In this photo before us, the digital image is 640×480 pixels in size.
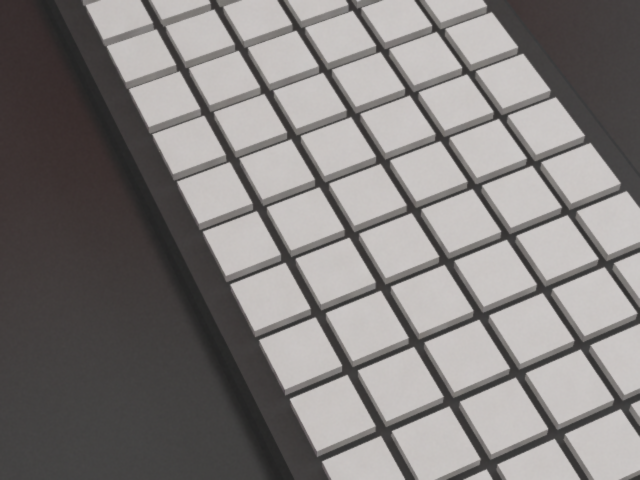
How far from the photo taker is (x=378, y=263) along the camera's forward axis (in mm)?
367

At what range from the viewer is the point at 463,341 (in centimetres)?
35.3

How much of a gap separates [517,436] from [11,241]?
155 millimetres

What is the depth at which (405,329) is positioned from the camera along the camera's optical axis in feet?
1.177

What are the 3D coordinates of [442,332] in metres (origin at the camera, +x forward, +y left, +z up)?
(0.358, -0.032, -0.024)

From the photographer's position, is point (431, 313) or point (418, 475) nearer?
point (418, 475)

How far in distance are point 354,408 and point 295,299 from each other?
0.036 m

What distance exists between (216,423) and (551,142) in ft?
0.406

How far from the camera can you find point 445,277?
14.35 inches

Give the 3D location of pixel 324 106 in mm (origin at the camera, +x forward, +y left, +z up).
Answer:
(399, -1, 39)

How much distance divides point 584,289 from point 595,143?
0.173 feet

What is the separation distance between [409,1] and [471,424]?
14.5 centimetres

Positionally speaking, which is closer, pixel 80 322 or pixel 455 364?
pixel 455 364

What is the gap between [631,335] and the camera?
354 millimetres

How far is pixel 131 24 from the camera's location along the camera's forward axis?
419mm

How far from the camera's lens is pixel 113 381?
0.367 metres

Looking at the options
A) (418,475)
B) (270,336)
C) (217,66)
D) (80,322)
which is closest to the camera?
(418,475)

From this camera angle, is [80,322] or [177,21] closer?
[80,322]

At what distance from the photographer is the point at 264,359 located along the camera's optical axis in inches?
13.94

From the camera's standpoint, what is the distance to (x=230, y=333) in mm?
359

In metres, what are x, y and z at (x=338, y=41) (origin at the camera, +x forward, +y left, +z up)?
(0.414, -0.006, 0.060)

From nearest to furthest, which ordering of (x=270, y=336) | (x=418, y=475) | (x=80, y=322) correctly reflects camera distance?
(x=418, y=475), (x=270, y=336), (x=80, y=322)

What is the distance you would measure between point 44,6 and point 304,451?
0.184 m
